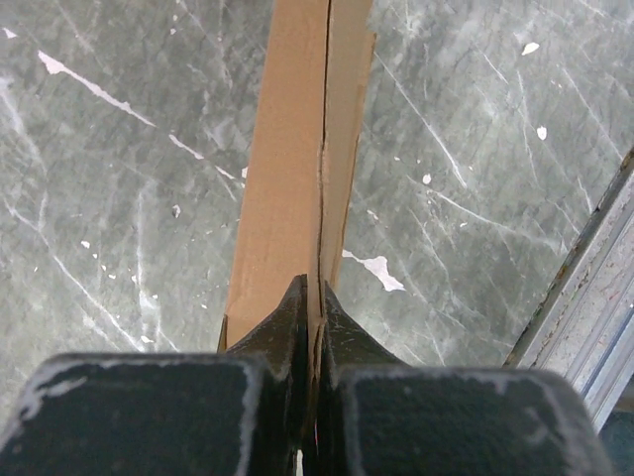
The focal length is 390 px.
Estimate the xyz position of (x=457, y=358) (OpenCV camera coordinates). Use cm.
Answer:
(11.2, 9.4, 30.6)

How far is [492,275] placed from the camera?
31.0 cm

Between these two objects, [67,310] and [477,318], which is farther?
[477,318]

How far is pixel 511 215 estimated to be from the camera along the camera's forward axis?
0.31 meters

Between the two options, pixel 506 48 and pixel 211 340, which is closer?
pixel 211 340

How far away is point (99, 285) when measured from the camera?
284 millimetres

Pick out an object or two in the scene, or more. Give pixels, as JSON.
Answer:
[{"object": "cardboard", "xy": [297, 169]}]

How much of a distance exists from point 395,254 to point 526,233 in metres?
0.11

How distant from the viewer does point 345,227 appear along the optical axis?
30.0cm

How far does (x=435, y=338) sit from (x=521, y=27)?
0.873 feet

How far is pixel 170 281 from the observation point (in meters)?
0.29

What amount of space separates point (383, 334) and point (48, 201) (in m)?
0.27

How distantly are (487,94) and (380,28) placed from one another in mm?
102

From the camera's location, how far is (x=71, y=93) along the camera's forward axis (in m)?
0.29

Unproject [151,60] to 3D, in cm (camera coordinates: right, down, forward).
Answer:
(-12.5, -13.6, 29.1)

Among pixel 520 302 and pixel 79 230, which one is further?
pixel 520 302

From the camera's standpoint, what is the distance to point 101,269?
284 millimetres

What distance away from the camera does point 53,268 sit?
0.923 ft
